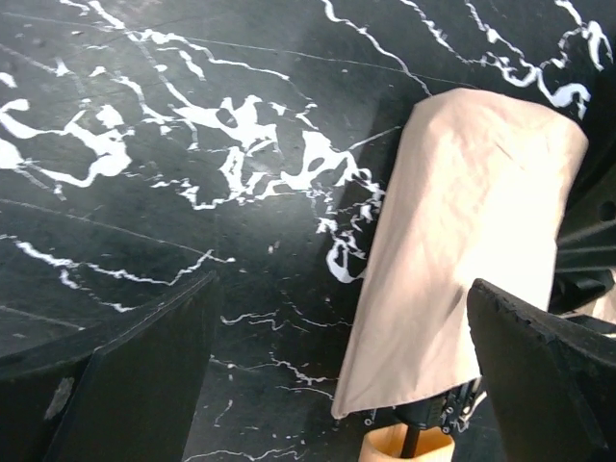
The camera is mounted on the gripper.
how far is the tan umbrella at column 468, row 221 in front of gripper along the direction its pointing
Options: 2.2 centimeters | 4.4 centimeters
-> 2.2 centimeters
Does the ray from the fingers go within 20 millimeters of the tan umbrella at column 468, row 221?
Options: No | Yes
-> No
